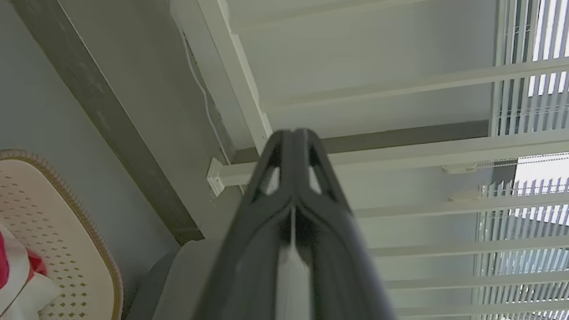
From the viewpoint, pixel (373, 42) is farther than pixel (113, 0) by approximately 12.8 in.
The image puts pixel (324, 96) at a depth of 32.8 in.
From pixel (526, 297) to pixel (38, 143) it is 54.5 in.
Relative to the camera, pixel (7, 215) sits at a depth of 19.0 in.
The estimated depth of pixel (38, 143) from the camera is 23.6 in.
Looking at pixel (526, 297) and pixel (78, 172), what sits nearer the lens is pixel (78, 172).
